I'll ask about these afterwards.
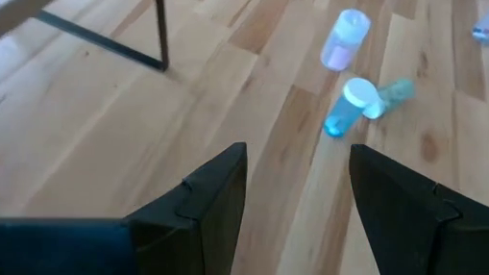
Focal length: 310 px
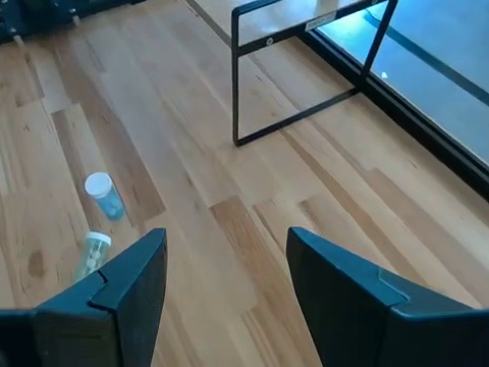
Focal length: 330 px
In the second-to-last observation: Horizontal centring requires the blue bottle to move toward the left.
